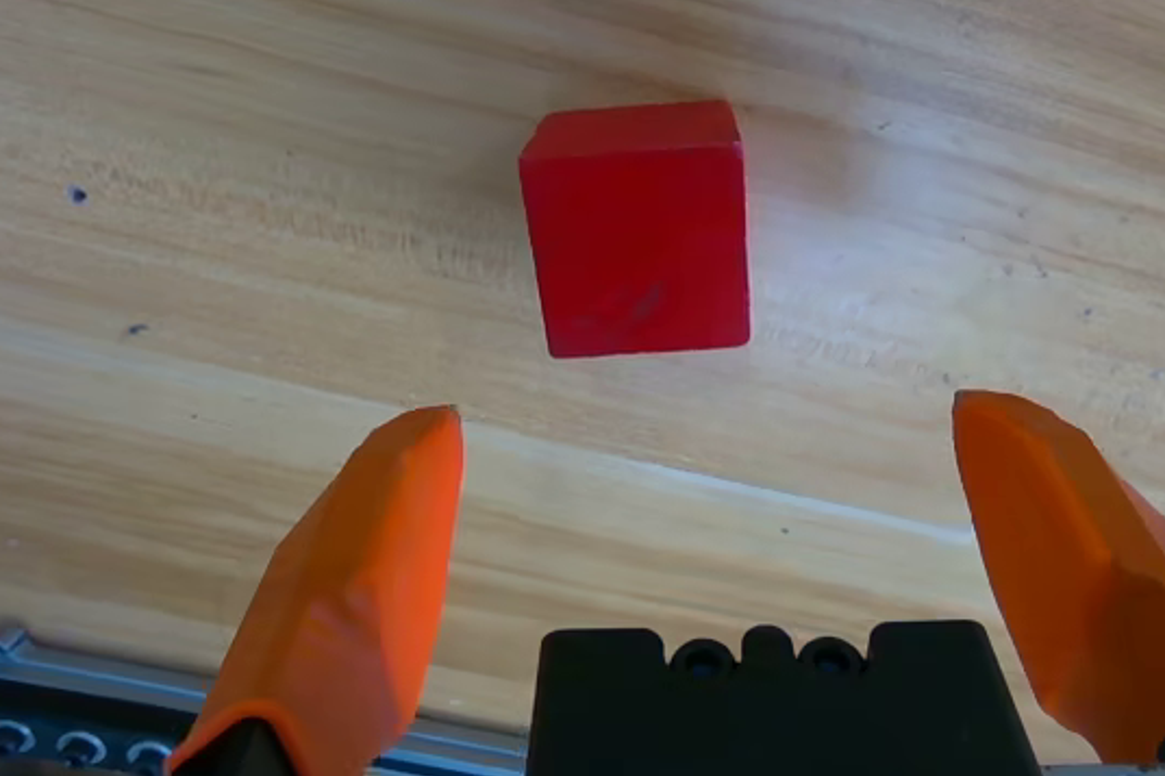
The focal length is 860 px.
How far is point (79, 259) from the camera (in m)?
0.202
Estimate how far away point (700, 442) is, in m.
0.225
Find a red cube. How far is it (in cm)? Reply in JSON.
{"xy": [640, 231], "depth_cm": 15.5}
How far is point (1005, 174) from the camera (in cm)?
19.0
